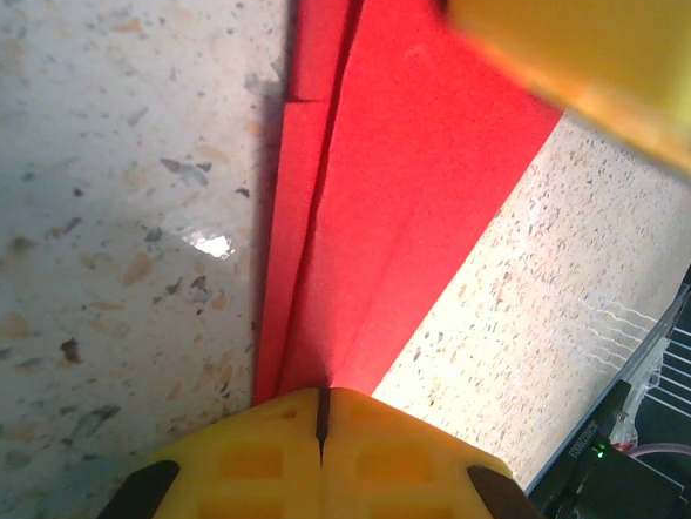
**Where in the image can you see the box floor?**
box floor not visible

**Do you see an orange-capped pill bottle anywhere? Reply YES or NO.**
NO

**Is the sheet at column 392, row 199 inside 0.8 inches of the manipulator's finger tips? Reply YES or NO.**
NO

